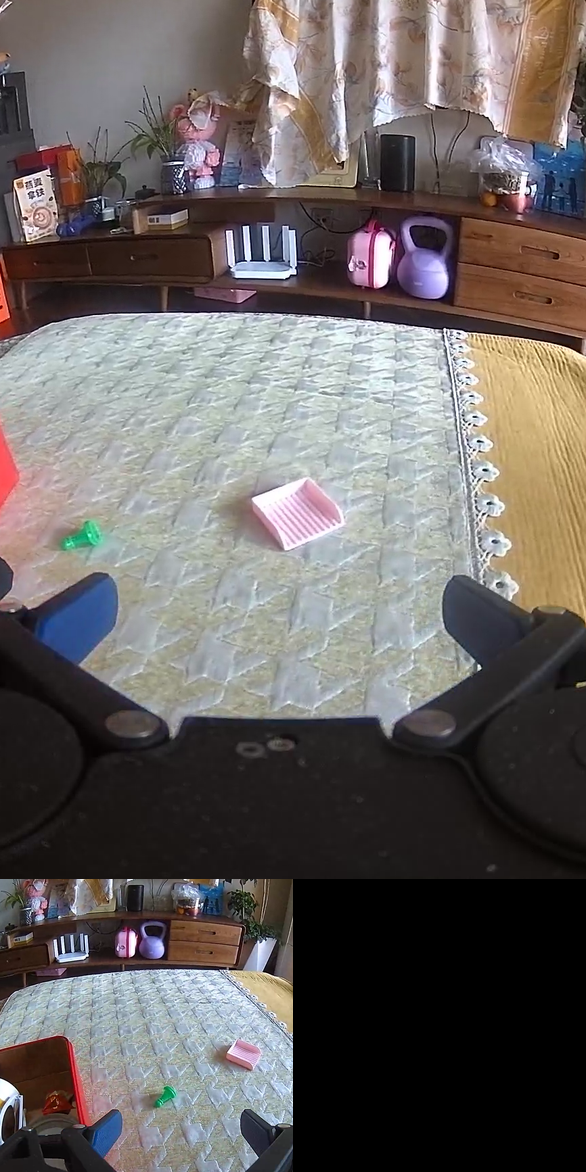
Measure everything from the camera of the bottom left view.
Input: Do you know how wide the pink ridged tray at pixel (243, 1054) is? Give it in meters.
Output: 0.046 meters
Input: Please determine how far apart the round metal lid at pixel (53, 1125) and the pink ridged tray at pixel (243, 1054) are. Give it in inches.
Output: 10.1 inches
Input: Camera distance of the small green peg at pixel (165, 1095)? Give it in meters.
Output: 0.251 meters
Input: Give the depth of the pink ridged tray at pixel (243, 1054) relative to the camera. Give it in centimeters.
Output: 32.6 centimeters
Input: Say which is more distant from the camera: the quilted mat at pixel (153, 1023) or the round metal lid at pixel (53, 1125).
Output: The quilted mat
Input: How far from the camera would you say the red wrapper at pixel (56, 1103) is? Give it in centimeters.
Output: 20.0 centimeters
